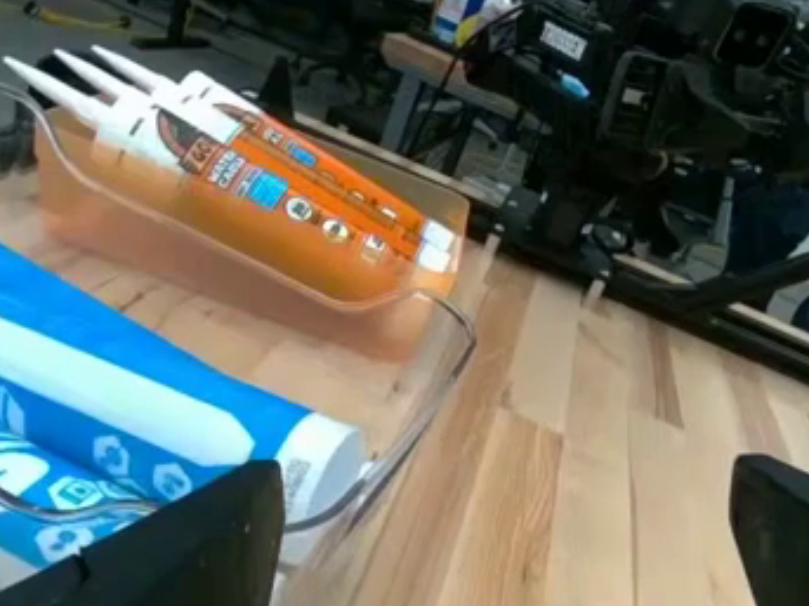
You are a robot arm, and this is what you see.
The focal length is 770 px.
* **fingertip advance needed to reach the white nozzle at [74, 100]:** 14.6 inches
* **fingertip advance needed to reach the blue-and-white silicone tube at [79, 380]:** 5.1 inches
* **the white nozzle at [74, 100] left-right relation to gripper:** left
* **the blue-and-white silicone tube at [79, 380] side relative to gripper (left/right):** left
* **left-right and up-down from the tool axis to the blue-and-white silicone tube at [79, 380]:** left 5.0 inches, then down 1.3 inches
